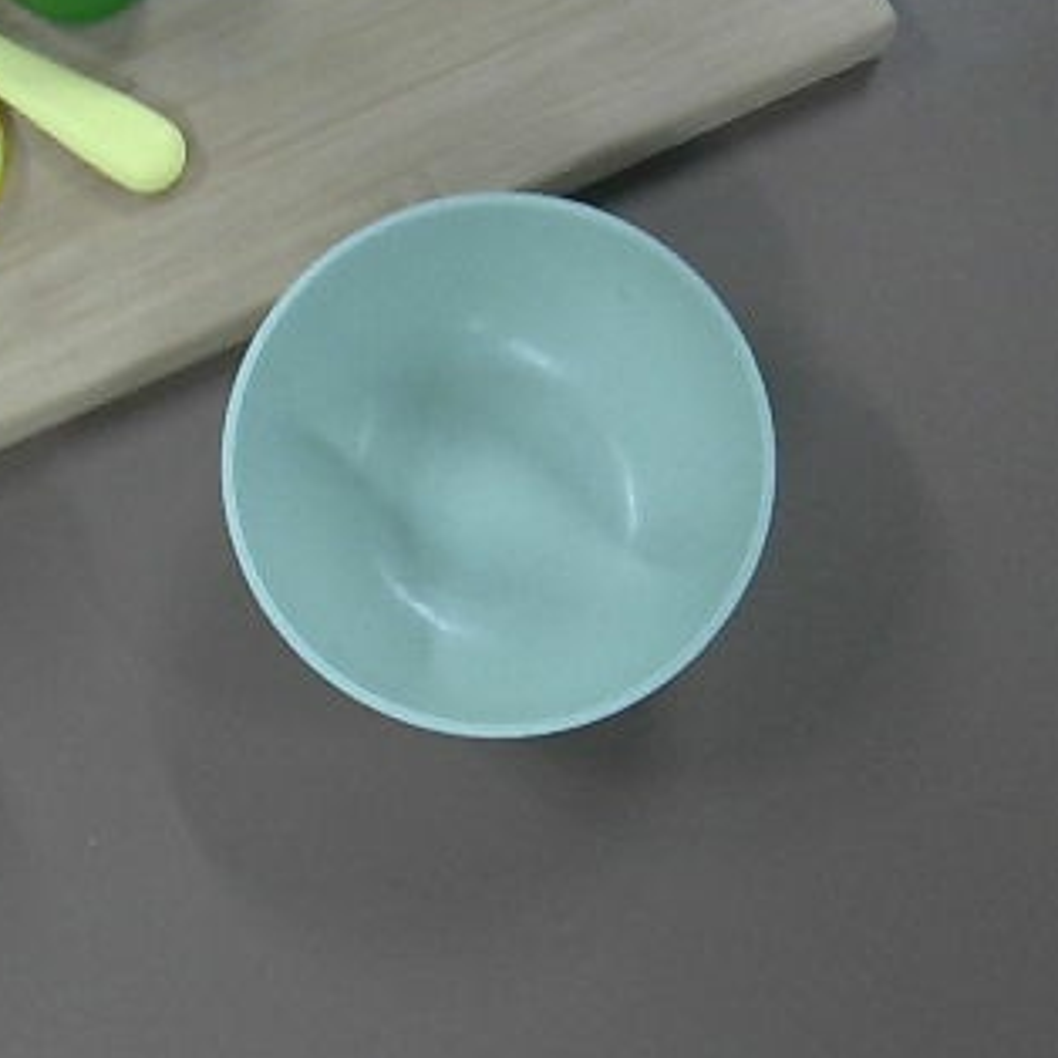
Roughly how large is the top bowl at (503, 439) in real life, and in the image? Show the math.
Actual size ≈ 13.6 cm
Opposite edges: (224, 464), (773, 464)
Apparent size = 773 - 224 = 549 px
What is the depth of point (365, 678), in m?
0.383
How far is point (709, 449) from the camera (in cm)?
40.3
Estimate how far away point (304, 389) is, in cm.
42.0
